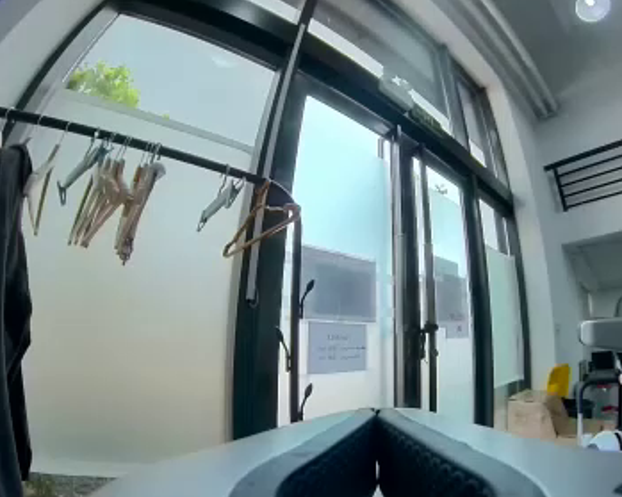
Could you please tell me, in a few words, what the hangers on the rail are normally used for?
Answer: Hanging up clothes
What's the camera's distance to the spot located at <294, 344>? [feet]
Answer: 2.1 ft
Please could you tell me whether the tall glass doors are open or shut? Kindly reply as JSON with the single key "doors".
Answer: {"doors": "shut"}
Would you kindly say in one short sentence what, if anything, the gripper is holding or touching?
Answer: The gripper does not appear to be holding or touching anything.
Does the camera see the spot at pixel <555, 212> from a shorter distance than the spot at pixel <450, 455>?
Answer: no
